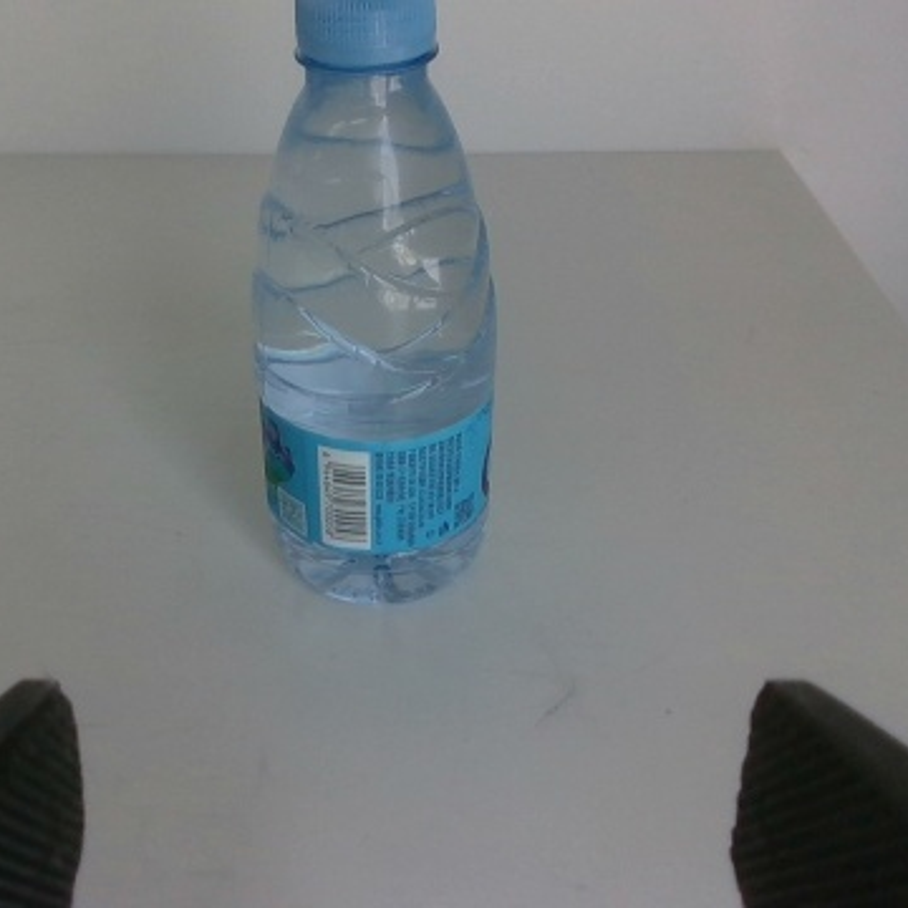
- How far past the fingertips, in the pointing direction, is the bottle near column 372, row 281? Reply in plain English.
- Depth-wise, along the approach, the bottle near column 372, row 281 lies in front of the fingers by 16.5 cm.
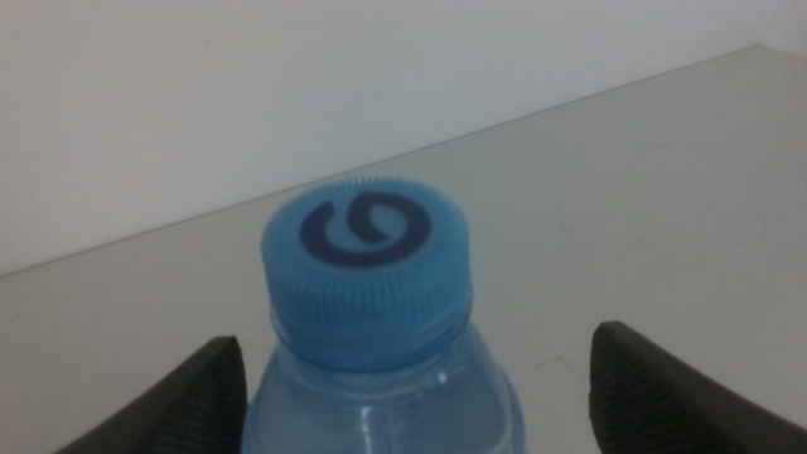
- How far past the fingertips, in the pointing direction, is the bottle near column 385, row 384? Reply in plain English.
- Depth-wise, along the approach, the bottle near column 385, row 384 lies in front of the fingers by 12.5 cm.
